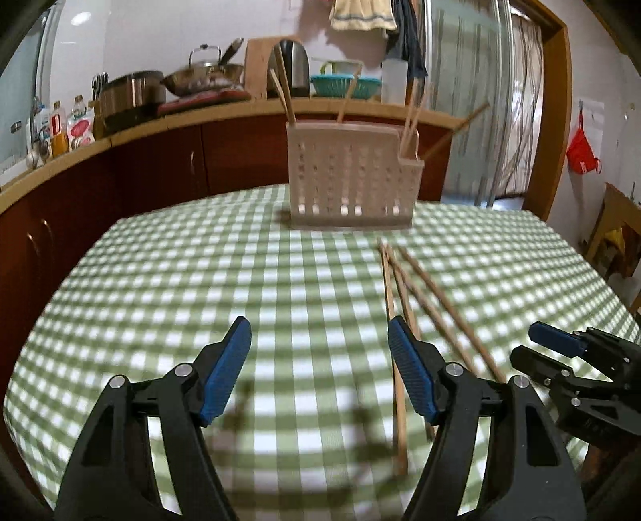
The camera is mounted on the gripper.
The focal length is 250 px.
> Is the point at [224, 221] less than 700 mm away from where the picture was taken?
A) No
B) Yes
B
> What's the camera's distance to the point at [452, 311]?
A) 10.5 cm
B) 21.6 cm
B
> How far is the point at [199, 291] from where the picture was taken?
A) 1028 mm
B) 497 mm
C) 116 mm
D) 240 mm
D
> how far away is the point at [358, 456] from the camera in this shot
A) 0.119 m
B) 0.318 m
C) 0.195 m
A
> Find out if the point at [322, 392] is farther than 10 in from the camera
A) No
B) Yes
A
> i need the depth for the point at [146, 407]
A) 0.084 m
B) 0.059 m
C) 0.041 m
B
